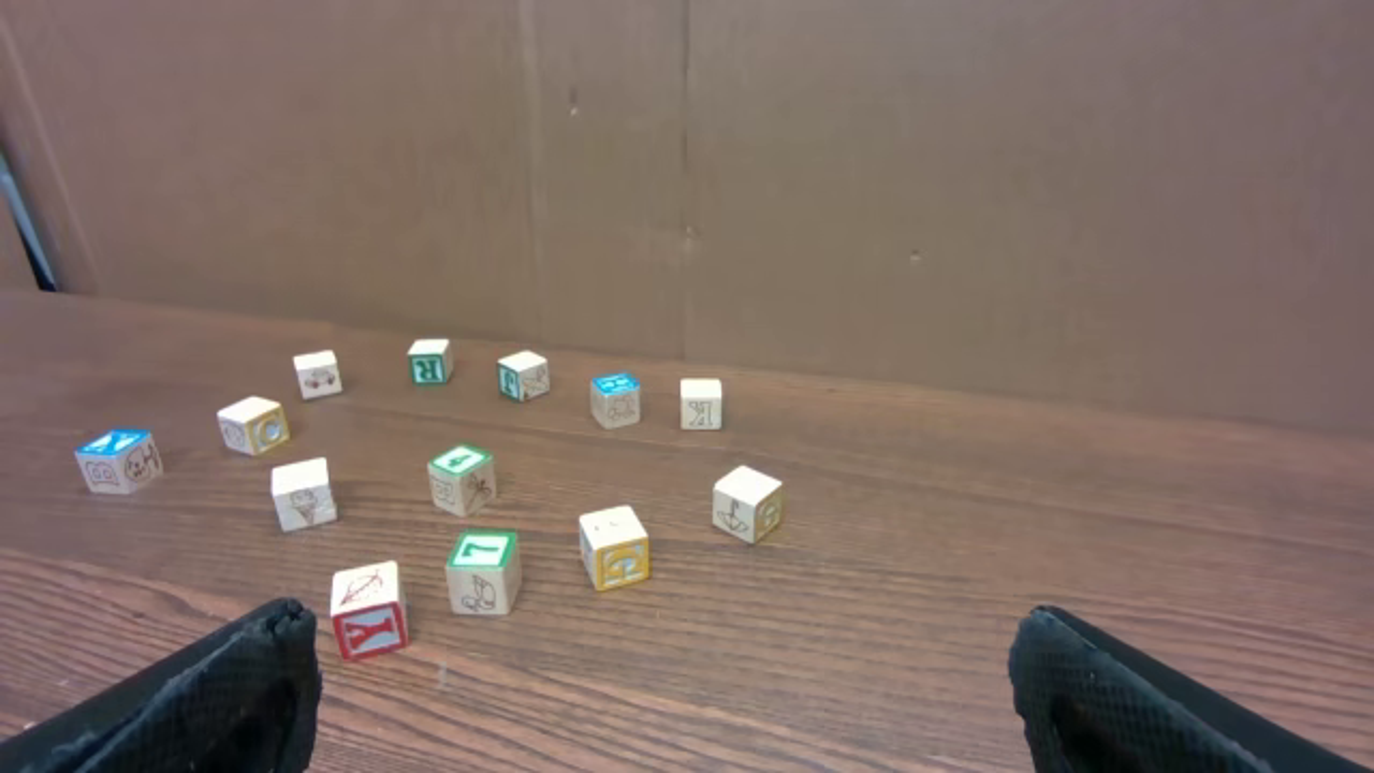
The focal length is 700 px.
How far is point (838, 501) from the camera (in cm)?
44.8
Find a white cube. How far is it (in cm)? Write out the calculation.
Position in the image: (746, 497)
Edge pixels: (716, 488), (779, 519)
Size in pixels = sqrt((779 - 716)^2 + (519 - 488)^2) = 70 px
Real size: about 4.3 cm
Distance = focal length * real size / size in pixels = 700 * 4.3 / 70 = 43.0 cm
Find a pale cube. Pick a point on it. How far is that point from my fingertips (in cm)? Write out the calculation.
Where the fingertips would meet: pixel (679, 639), depth: about 9.5 cm
Pale cube: pixel (484, 559), depth: about 34.6 cm
Forward = object depth - fingertip depth = 34.6 - 9.5 = 25.1 cm
Right of the fingertips: about -9.8 cm
Down from the fingertips: about 5.3 cm
Straight-line distance = sqrt(forward^2 + right^2 + down^2) = sqrt(25.1^2 + (-9.8)^2 + 5.3^2) = 27.5 cm
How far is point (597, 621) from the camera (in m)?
0.352
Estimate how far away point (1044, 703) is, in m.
0.086
